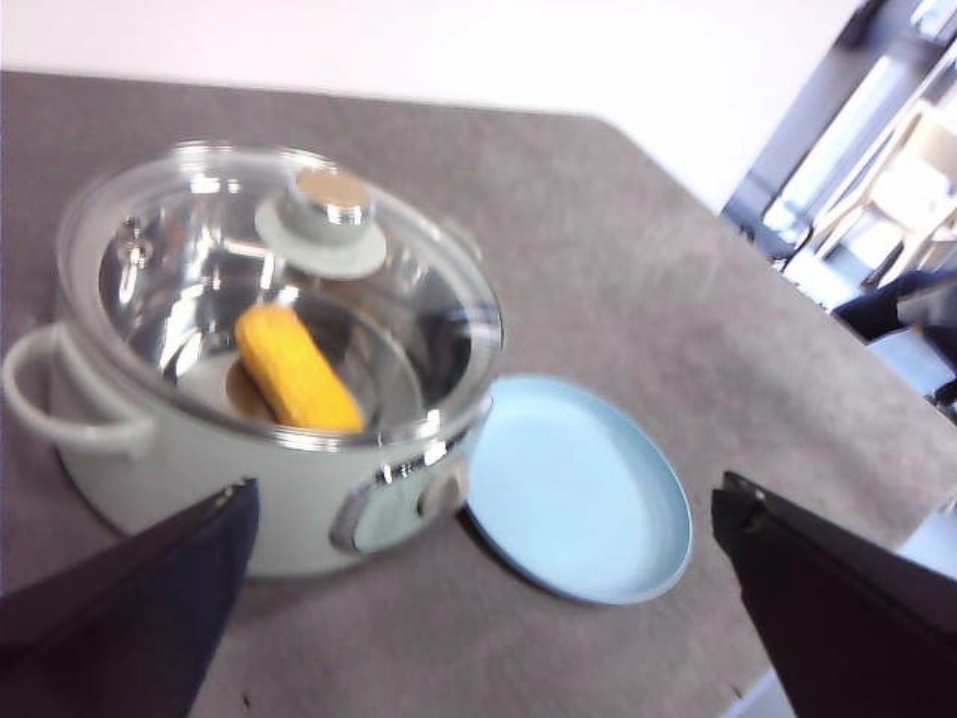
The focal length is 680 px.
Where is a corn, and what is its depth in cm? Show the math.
Location: (301, 370)
Opposite edges: (264, 397), (325, 356)
Size in pixels = √((325 - 264)² + (397 - 356)²) = 73 px
Real size ≈ 4.3 cm
Depth = focal length · real size / size in pixels = 680 · 4.3 / 73 = 40.1 cm
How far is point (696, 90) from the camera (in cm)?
134.2
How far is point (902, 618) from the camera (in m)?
0.070
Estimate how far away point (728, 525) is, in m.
0.108
